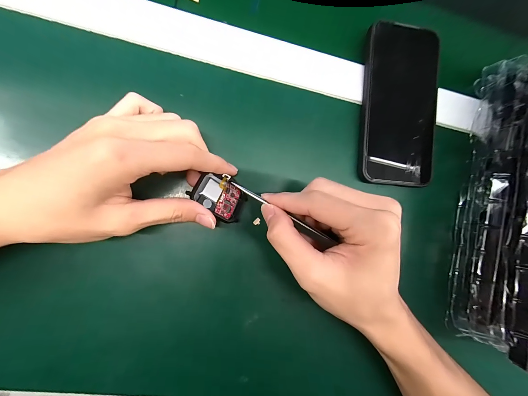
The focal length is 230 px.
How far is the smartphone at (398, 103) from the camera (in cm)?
22.9
